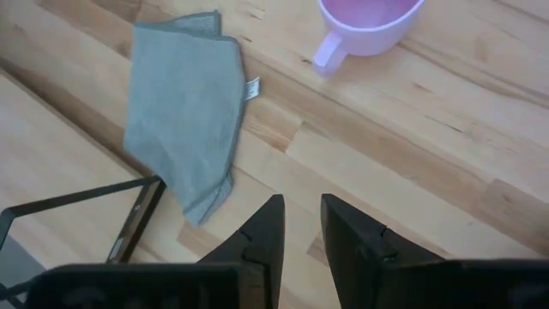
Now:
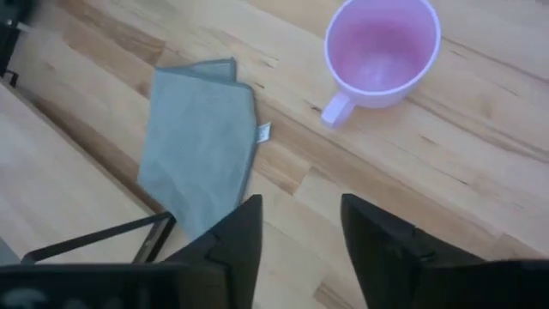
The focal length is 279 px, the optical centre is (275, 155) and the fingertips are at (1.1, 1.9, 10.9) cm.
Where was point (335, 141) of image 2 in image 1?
[327, 94]
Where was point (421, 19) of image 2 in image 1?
out of view
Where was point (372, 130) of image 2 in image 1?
[364, 80]
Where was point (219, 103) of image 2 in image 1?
[204, 60]
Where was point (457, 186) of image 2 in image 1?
[450, 134]
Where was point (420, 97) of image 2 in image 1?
[414, 43]
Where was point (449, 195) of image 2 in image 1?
[443, 143]
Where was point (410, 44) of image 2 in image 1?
out of view
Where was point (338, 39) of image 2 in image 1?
out of view
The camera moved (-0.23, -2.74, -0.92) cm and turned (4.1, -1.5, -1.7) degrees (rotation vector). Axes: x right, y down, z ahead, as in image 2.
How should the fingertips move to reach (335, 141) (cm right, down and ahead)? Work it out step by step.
Same point in image 1: (327, 94)
Lens distortion: small
With the camera's turn undone = (327, 94) rotated by (-4.1, 1.5, 1.7) degrees = (335, 116)
Shift in y = 116 - 141 = -25 px
Pixels from centre = 116 - 155 = -39 px
Depth = (focal length * move down - pixels from centre * move ahead) / shift = (279 * (-2.74) - (-39) * (-0.92)) / (-25) = (-764.46 - 35.88) / (-25) = -800.34 / (-25) = 32.0 cm
Right of the camera = (x - centre x) * depth / focal length = (335 - 275) * 32.0 / 279 = 6.9 cm
Down from the camera = (y - centre y) * depth / focal length = (141 - 155) * 32.0 / 279 = -1.6 cm
From the fingertips = (right, down, depth) - fingertips = (6.9, -1.6, 32.0) - (1.1, 1.9, 10.9) = (5.8, -3.5, 21.1) cm
Would the fingertips close on that exact spot? no
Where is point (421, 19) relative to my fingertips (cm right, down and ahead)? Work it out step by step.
Same point in image 1: out of view, so can't triangulate
Estimated depth: about 22.1 cm
Right of the camera: about 11.7 cm
Down from the camera: about -10.9 cm
From the fingertips = (right, down, depth) - fingertips = (11.7, -10.9, 22.1) - (1.1, 1.9, 10.9) = (10.6, -12.8, 11.2) cm
Would the fingertips close on that exact spot? no
